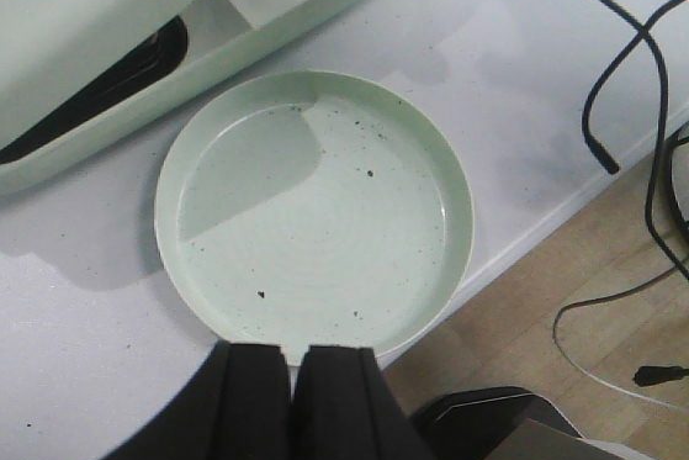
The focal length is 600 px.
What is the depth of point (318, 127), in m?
0.383
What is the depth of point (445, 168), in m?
0.370
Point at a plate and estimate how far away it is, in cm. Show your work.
Location: (314, 204)
Edges: (155, 232), (469, 200)
Size in the image = √((469 − 155)² + (232 − 200)²) = 316 px
Physical size ≈ 18.4 cm
Depth = focal length × physical size ÷ size in the image = 600 × 18.4 ÷ 316 = 34.9 cm
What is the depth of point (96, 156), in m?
0.373
